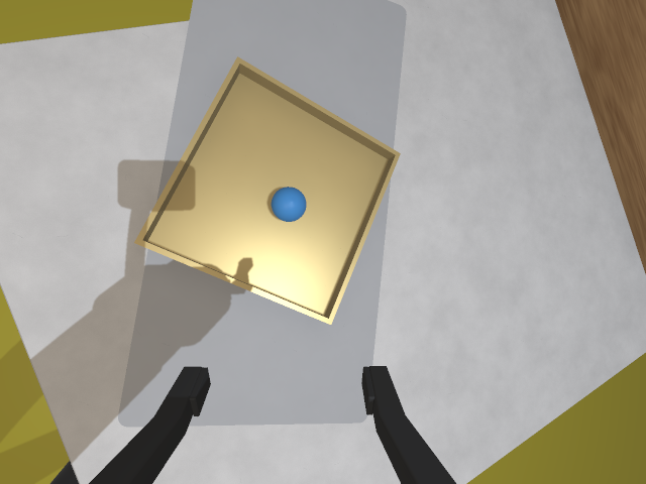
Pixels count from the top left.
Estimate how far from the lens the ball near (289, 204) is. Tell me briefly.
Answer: That's 35.6 cm.
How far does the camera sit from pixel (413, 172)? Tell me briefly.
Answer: Maybe 45.9 cm.
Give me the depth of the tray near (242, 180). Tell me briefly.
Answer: 38.5 cm.
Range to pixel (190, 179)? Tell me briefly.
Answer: Estimated at 36.8 cm.
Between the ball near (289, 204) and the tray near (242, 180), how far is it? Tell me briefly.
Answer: roughly 7.5 cm
